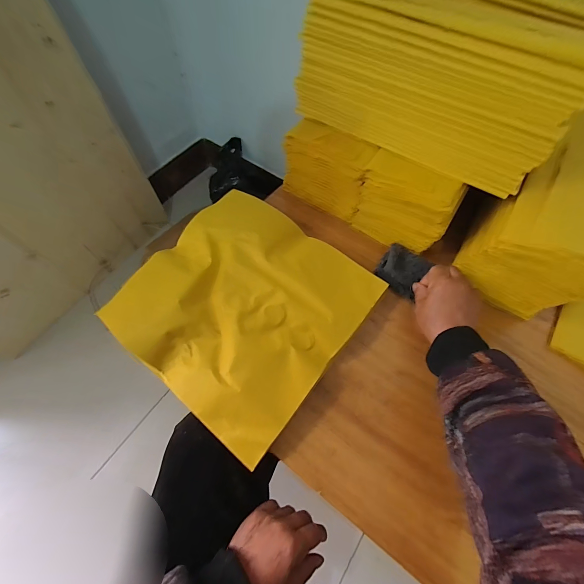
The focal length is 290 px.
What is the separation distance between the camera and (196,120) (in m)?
1.023

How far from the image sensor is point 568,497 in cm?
20.8

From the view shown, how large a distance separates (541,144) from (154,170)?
973 millimetres

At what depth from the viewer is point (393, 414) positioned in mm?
363

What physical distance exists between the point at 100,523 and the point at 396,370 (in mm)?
1210

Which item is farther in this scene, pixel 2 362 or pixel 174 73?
pixel 174 73

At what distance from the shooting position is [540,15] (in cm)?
31.2

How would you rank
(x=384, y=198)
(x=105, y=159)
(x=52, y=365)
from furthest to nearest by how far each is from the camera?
(x=52, y=365) > (x=105, y=159) > (x=384, y=198)

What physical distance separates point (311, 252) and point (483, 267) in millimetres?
229

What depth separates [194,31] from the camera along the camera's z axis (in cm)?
87.9

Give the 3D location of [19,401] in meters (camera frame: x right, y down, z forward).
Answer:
(-0.796, 0.320, 0.860)

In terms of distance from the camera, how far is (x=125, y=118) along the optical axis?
2.643ft

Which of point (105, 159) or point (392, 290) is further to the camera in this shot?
point (105, 159)

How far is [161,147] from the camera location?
3.104ft

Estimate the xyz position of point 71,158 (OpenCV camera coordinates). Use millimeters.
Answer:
(-540, -327, 721)

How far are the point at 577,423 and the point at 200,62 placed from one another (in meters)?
1.238

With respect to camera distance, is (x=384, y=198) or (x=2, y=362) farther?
(x=2, y=362)

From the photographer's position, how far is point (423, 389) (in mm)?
372

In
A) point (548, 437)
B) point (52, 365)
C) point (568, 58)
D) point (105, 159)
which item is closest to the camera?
point (548, 437)

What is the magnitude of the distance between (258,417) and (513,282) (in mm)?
363

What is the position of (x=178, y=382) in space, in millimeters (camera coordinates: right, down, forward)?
(-137, 110, 356)

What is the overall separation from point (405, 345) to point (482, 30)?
0.356m

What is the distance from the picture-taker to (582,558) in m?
0.189
